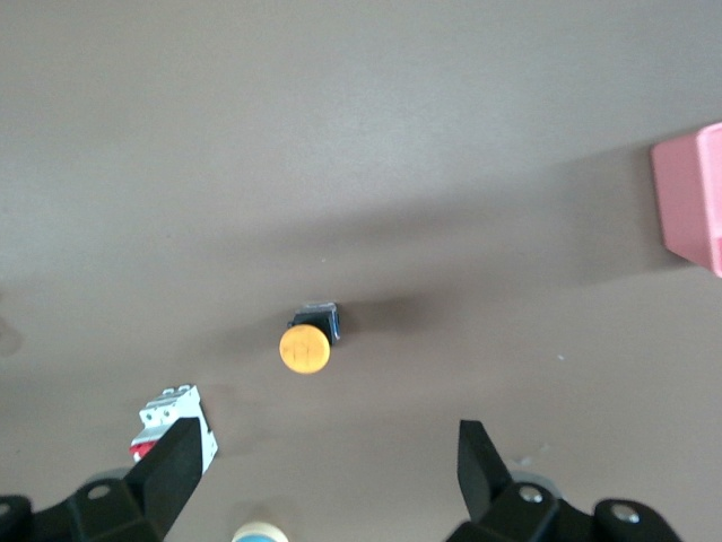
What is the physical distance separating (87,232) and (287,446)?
284 millimetres

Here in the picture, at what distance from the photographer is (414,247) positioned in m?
0.392

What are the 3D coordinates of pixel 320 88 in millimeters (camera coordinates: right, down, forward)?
(-34, -155, 370)

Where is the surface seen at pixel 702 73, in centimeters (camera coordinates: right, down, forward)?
(27.4, -15.8, 34.7)

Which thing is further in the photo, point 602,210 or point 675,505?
point 675,505

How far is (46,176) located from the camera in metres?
0.401

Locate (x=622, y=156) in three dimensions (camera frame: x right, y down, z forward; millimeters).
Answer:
(220, -97, 364)

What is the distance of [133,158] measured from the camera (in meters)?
0.393

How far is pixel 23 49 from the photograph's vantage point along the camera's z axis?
1.247 feet

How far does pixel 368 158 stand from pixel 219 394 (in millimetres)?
271

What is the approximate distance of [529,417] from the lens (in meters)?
0.417

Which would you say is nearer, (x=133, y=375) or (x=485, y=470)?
(x=485, y=470)

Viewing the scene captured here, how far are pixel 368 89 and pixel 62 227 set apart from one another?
1.024ft

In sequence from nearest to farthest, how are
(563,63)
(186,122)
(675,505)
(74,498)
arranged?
(74,498), (563,63), (186,122), (675,505)

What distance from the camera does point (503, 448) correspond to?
0.426 meters

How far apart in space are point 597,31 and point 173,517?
42.1 centimetres

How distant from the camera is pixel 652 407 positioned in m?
0.407

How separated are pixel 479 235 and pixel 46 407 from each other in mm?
469

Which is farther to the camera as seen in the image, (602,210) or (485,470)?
(602,210)

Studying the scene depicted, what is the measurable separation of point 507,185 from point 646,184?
0.117 m

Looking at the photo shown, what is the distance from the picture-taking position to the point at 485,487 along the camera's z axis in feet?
0.379

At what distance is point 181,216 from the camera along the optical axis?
400 millimetres

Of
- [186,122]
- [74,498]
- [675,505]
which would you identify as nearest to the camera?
[74,498]
